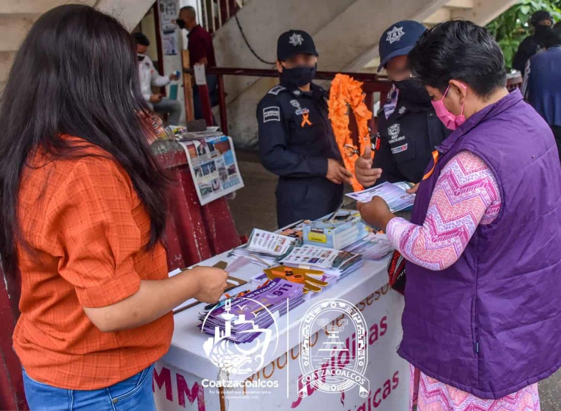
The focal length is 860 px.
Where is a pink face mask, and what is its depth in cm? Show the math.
Location: (446, 115)
Endpoints: (441, 98), (456, 128)
Apparent size = sqrt((456 - 441)**2 + (128 - 98)**2) = 34 px
Actual size ~ 8.7 cm
Distance = focal length * actual size / apparent size = 860 * 8.7 / 34 = 220.1 cm
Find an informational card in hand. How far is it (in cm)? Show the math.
Location: (387, 195)
Endpoints: (346, 194), (415, 199)
Apparent size = sqrt((415 - 346)**2 + (199 - 194)**2) = 69 px
Actual size ~ 21.2 cm
Distance = focal length * actual size / apparent size = 860 * 21.2 / 69 = 264.2 cm
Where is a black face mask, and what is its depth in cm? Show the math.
Location: (297, 76)
Endpoints: (280, 80), (316, 70)
Apparent size = sqrt((316 - 280)**2 + (80 - 70)**2) = 37 px
Actual size ~ 14.9 cm
Distance = focal length * actual size / apparent size = 860 * 14.9 / 37 = 346.3 cm
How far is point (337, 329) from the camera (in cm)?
255.7
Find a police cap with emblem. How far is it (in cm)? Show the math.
Location: (399, 40)
Endpoints: (378, 66), (419, 22)
Apparent size = sqrt((419 - 378)**2 + (66 - 22)**2) = 60 px
Actual size ~ 20.9 cm
Distance = focal length * actual size / apparent size = 860 * 20.9 / 60 = 299.6 cm
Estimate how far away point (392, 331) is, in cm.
286.5
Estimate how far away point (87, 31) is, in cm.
187.1
